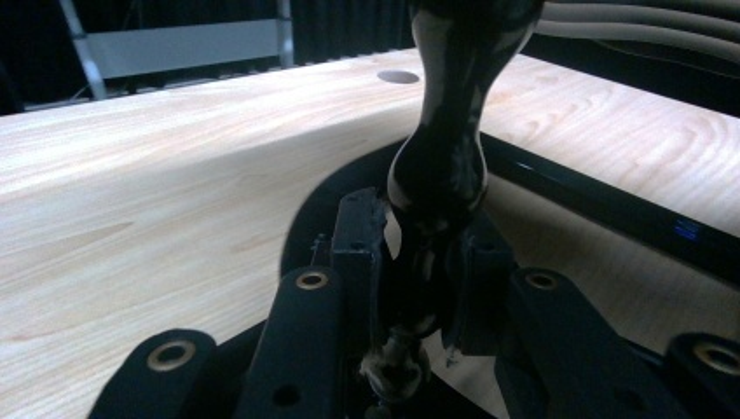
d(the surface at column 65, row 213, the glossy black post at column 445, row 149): 9.3 inches.
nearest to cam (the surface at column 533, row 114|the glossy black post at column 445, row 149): The glossy black post at column 445, row 149.
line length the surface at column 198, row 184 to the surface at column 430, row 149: 8.4 inches.
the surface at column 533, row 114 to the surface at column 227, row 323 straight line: 13.8 inches.
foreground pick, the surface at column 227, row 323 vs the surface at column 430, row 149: The surface at column 430, row 149.
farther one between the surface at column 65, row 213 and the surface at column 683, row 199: The surface at column 683, row 199.
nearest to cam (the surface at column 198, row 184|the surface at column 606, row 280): The surface at column 606, row 280.
